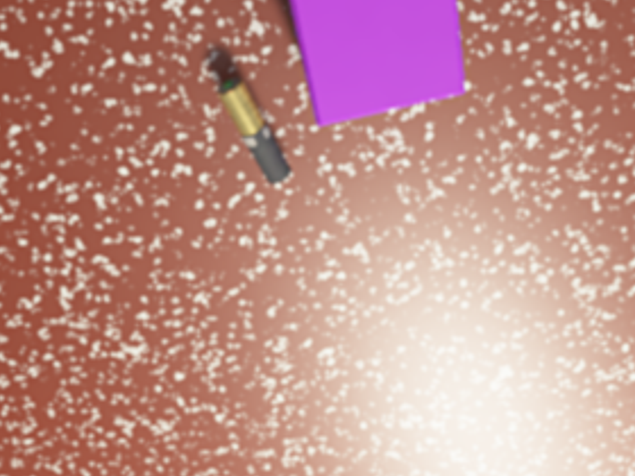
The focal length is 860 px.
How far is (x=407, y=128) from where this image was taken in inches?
13.27

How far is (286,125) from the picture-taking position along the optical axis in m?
0.33

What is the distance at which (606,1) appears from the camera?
1.038ft

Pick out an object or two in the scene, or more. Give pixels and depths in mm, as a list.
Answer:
- battery (255, 130): 318 mm
- block (375, 14): 258 mm

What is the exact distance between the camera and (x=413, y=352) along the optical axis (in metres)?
0.41

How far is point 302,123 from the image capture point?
33.0 centimetres

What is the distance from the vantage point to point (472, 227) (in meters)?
0.37
